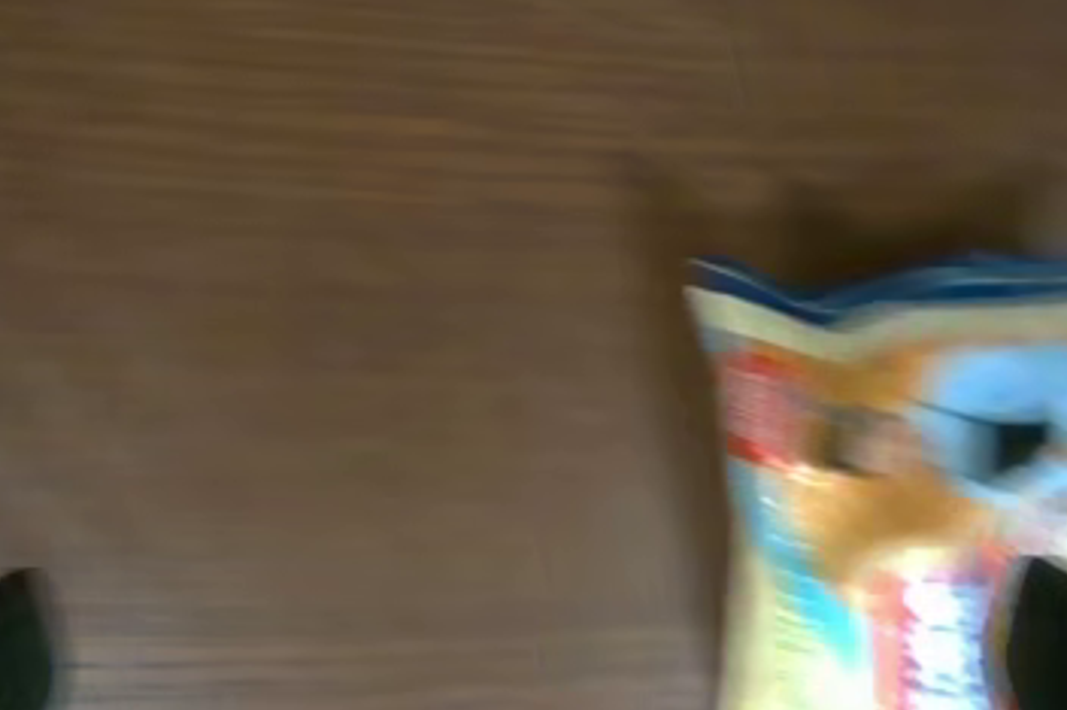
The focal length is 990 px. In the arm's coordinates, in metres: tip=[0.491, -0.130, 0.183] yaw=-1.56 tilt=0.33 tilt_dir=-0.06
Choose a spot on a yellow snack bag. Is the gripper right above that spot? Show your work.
Yellow snack bag: pixel (947, 392)
Spot straight below the gripper: (518, 300)
Offset right in the picture ≈ 0.106 m
Offset up in the picture ≈ -0.015 m
Picture right, in the arm's axes = (cos(yaw), sin(yaw)) = (cos(-1.56), sin(-1.56)) = (0.011, -1.000)
Picture up, in the arm's axes = (-sin(yaw), cos(yaw)) = (1.000, 0.011)
Move = offset right × picture right + offset up × picture up = 0.106 × (0.011, -1.000) + (-0.015) × (1.000, 0.011) = (-0.014, -0.106) m
New position = tip + move = (0.491, -0.130) + (-0.014, -0.106) = (0.477, -0.236) m
Distance to move = √((-0.014)² + (-0.106)²) = 0.107 m
Lined up (within 0.02 m)? 0.107 ≥ 0.02, so no
